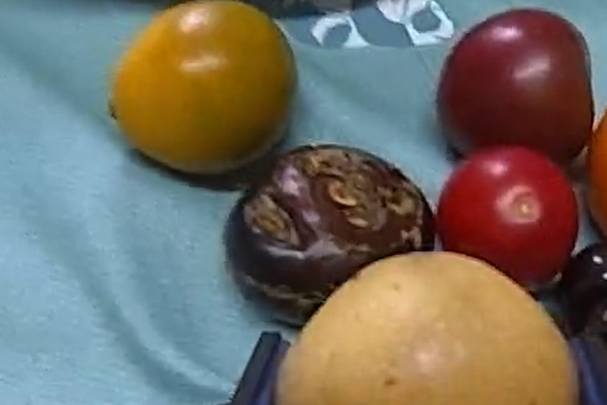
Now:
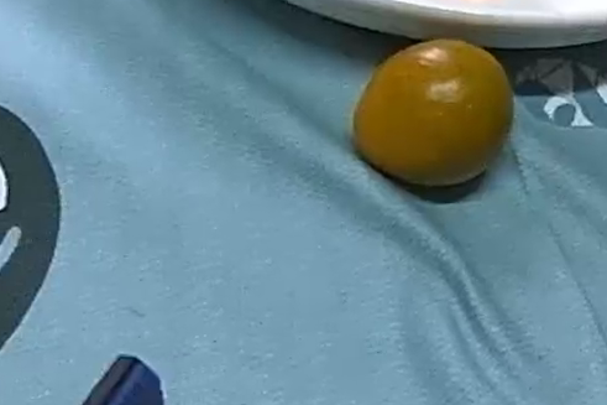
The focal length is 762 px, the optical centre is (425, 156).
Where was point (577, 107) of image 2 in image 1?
[353, 26]
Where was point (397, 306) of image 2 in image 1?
[119, 267]
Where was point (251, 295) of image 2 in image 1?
out of view
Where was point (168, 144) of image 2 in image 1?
out of view
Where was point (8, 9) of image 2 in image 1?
out of view
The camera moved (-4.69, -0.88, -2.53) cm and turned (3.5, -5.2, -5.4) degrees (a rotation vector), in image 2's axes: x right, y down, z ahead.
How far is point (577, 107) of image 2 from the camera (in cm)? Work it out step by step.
Match in image 1: (353, 26)
Lens distortion: small
With the camera's turn undone = (353, 26) rotated by (-3.5, 5.2, 5.4) degrees = (433, 71)
Parallax in x = 433 - 577 = -144 px
Pixels from centre = 433 - 425 = 8 px
Depth = (focal length × move right - pixels from centre × move ahead) / parallax = (762 × (-4.69) - 8 × (-2.53)) / (-144) = (-3573.78 - (-20.24)) / (-144) = -3553.54 / (-144) = 24.7 cm
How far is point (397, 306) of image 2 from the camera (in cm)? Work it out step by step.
Match in image 1: (119, 267)
Lens distortion: too large to triangulate
Estimated depth ≈ 18.1 cm
